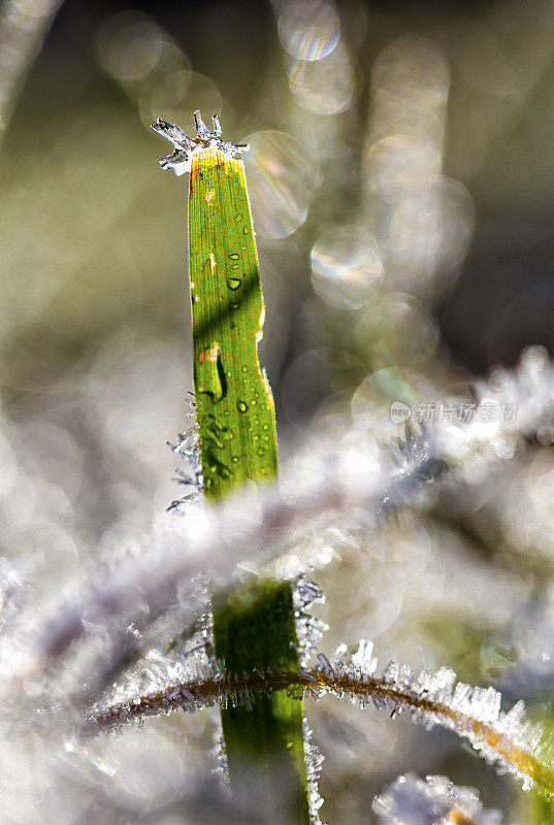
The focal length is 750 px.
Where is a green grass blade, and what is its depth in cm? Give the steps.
Location: (235, 467)
Edge pixels: (209, 147), (271, 807)
Apparent span = √((271 - 209)² + (807 - 147)²) = 663 px
Real span ≈ 4.3 cm
Distance = focal length × real span / apparent span = 750 × 4.3 / 663 = 4.9 cm
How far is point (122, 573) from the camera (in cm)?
3.8
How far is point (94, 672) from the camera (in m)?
0.04
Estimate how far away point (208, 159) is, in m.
0.05
